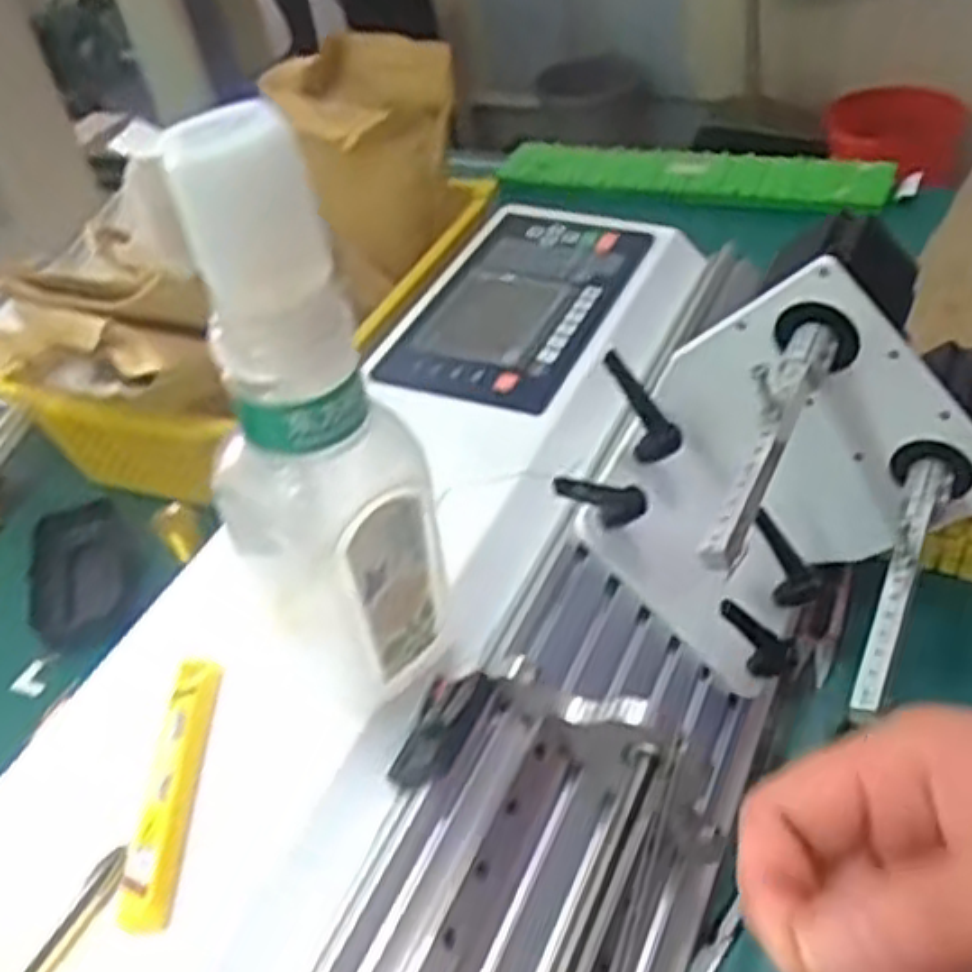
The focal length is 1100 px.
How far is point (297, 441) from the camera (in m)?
0.32
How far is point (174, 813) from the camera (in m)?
0.37
